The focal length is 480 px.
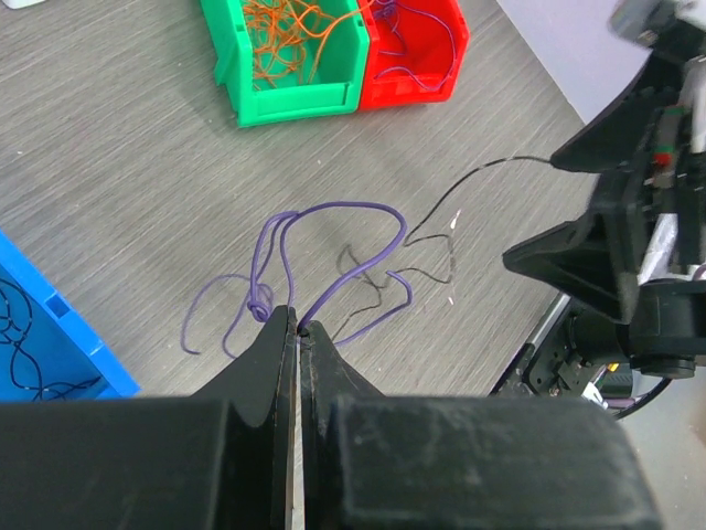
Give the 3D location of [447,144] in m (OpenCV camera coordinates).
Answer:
(0.104, -0.135, 0.545)

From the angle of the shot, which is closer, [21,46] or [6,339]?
[6,339]

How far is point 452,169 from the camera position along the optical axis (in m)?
0.542

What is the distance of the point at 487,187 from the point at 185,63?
34.8 centimetres

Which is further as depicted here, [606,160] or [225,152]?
[225,152]

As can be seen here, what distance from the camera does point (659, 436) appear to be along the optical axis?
2.006 feet

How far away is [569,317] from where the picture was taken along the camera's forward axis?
562 millimetres

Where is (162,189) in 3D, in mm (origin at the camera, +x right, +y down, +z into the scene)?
(-159, -63, 383)

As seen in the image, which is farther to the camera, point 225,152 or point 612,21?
point 225,152

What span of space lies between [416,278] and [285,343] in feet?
1.267

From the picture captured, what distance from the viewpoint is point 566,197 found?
623 millimetres

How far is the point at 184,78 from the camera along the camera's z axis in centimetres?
41.1

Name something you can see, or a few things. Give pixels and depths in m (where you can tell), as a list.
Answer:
- thin black cable (463, 177)
- red bin (431, 77): 0.490 m
- purple cable (337, 203)
- green bin (281, 104): 0.408 m

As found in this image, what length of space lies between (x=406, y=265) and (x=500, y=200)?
0.525 feet

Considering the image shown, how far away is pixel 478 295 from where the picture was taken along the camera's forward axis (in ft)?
1.713

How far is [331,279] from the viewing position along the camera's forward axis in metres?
0.442

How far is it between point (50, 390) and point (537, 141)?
590 mm

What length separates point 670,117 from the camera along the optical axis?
218mm
